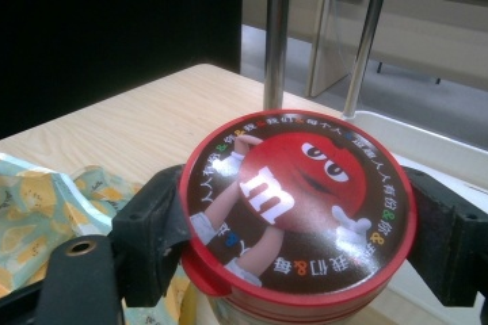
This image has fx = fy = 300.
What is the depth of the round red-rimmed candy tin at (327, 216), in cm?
7.9
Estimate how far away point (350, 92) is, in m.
0.331
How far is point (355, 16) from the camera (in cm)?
153.5
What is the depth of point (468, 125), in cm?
171.9
